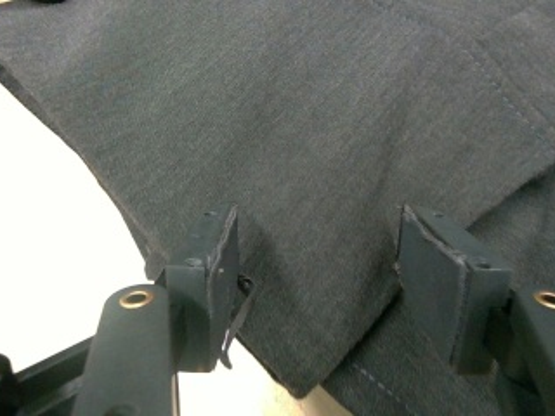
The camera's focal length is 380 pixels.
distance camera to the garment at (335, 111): 13 centimetres
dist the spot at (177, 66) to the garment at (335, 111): 7 centimetres
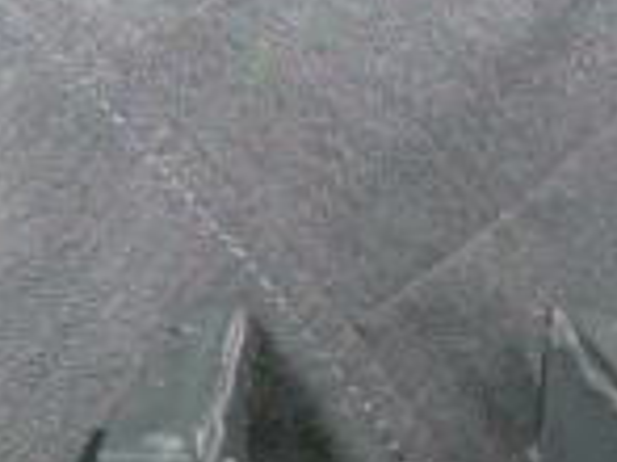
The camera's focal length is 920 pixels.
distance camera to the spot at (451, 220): 12 centimetres
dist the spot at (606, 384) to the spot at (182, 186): 7 centimetres
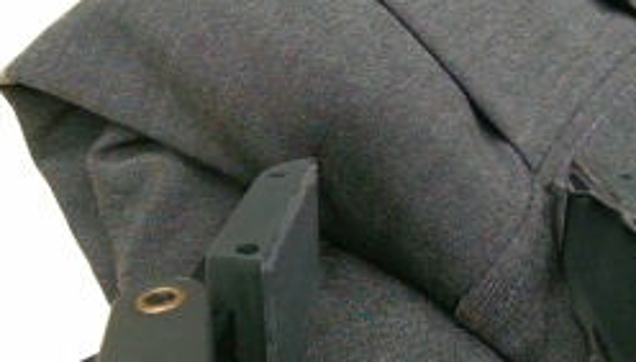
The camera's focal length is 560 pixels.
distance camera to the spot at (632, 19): 16 centimetres
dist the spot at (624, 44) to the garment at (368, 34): 8 centimetres
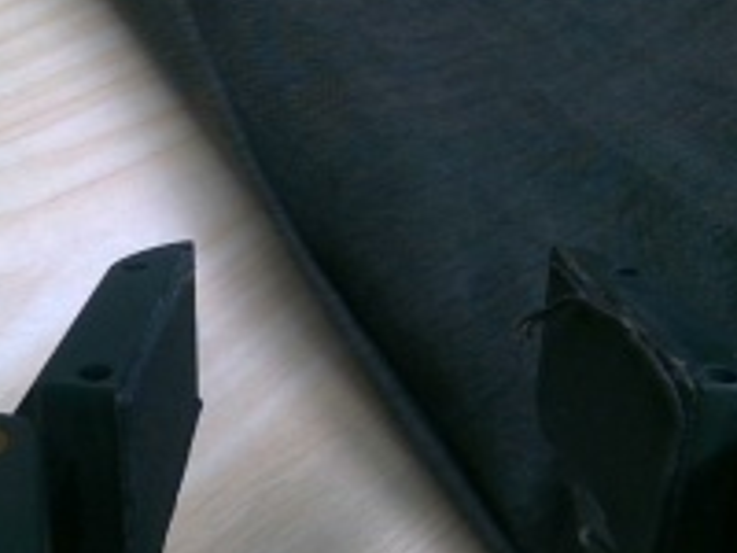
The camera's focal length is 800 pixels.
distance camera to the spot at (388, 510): 14 centimetres
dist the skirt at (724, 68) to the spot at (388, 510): 16 centimetres
